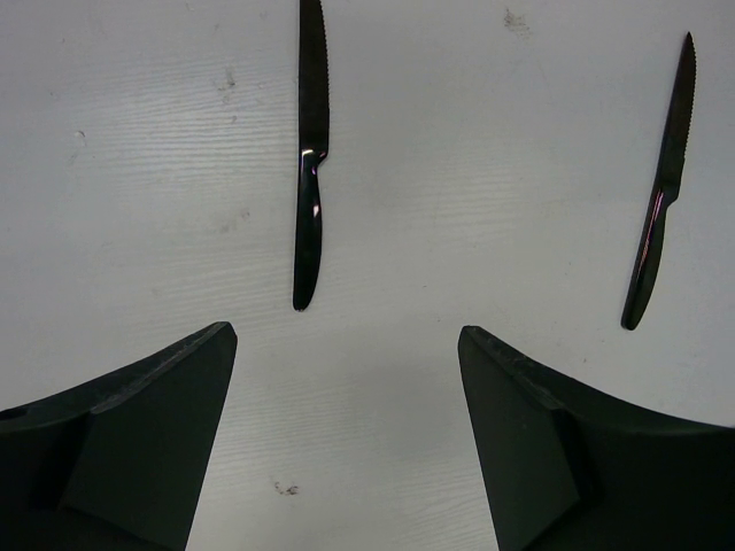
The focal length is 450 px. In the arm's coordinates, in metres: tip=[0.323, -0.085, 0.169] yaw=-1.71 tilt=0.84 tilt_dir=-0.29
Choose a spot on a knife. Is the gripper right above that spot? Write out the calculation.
Knife: pixel (667, 183)
Going straight down, the gripper lands at: (316, 296)
Gap right in the image ≈ 0.254 m
Gap up in the image ≈ 0.082 m
Image right, in the arm's axes = (cos(yaw), sin(yaw)) = (cos(-1.71), sin(-1.71)) = (-0.139, -0.990)
Image up, in the arm's axes = (-sin(yaw), cos(yaw)) = (0.990, -0.139)
Move = gap right × image right + gap up × image up = 0.254 × (-0.139, -0.990) + 0.082 × (0.990, -0.139) = (0.046, -0.263) m
Target = tip + move = (0.323, -0.085) + (0.046, -0.263) = (0.369, -0.348) m
Length of the move = √(0.046² + (-0.263)²) = 0.267 m
Lined up (within 0.02 m)? 0.267 ≥ 0.02, so no
